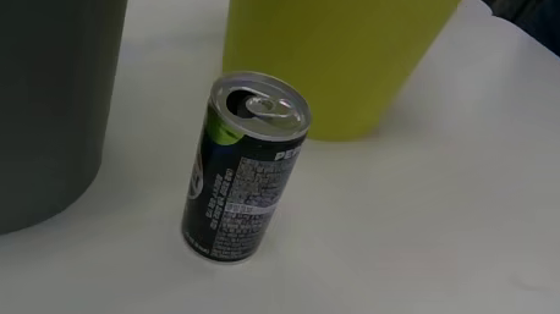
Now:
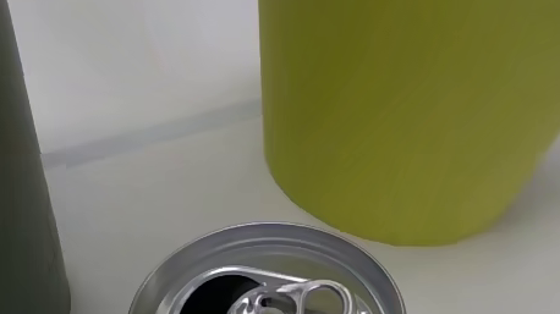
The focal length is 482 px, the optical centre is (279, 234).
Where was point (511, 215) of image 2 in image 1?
[375, 132]
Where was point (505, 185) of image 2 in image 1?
[371, 106]
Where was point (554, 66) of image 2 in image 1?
[398, 34]
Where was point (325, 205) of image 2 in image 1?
hidden
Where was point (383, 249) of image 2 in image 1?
hidden
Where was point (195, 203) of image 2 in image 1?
[174, 94]
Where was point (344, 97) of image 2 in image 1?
[284, 34]
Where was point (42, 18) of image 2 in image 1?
out of view
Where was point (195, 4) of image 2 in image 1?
out of view
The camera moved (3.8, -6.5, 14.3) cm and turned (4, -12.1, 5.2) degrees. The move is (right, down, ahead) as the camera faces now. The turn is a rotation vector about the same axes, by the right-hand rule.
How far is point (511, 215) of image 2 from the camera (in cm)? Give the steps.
In image 1: (375, 132)
Lens distortion: small
Corrected for the turn = (375, 132) rotated by (-4, 12.1, -5.2) degrees = (476, 148)
Disparity in y = 148 - 215 = -67 px
Pixels from centre = 148 - 234 = -86 px
Depth = (focal length * move down - pixels from centre * move ahead) / disparity = (482 * (-6.5) - (-86) * 14.3) / (-67) = (-3133 - (-1229.8)) / (-67) = -1903.2 / (-67) = 28.4 cm
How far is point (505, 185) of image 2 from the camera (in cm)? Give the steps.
In image 1: (371, 106)
Lens distortion: small
Corrected for the turn = (371, 106) rotated by (-4, 12.1, -5.2) degrees = (469, 122)
Disparity in y = 122 - 185 = -63 px
Pixels from centre = 122 - 234 = -112 px
Depth = (focal length * move down - pixels from centre * move ahead) / disparity = (482 * (-6.5) - (-112) * 14.3) / (-63) = (-3133 - (-1601.6)) / (-63) = -1531.4 / (-63) = 24.3 cm
